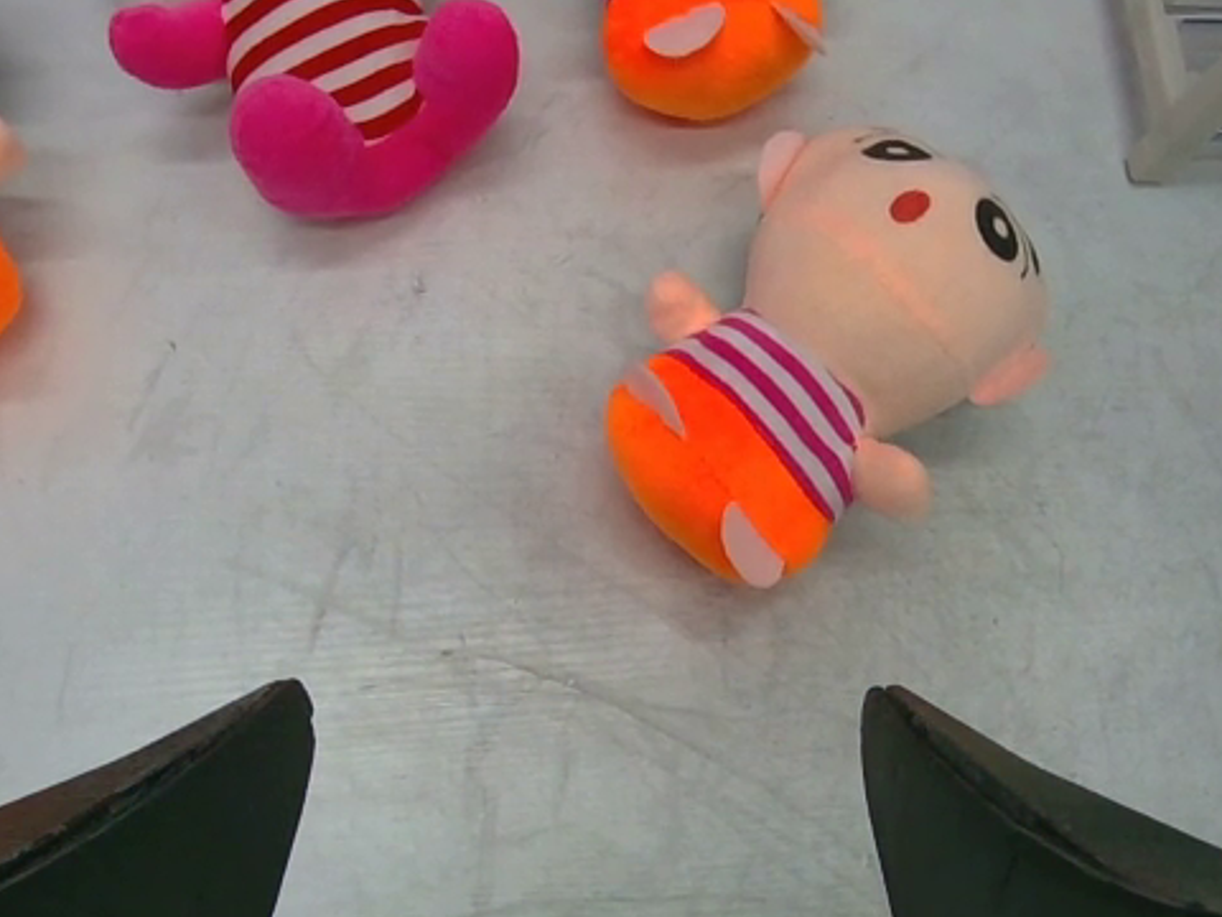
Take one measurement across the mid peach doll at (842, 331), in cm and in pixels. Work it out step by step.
Real size ≈ 15.5 cm
Edges: (668, 533), (978, 175)
Apparent size = √((978 - 668)² + (533 - 175)²) = 474 px
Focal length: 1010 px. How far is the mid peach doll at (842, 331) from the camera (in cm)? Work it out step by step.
Depth = focal length · real size / apparent size = 1010 · 15.5 / 474 = 33.0 cm
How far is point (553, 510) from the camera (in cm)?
38.1
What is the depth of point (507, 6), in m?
0.42
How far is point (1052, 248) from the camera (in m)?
0.43
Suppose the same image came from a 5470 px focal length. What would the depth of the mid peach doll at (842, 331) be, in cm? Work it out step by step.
Depth = focal length · real size / apparent size = 5470 · 15.5 / 474 = 178.9 cm
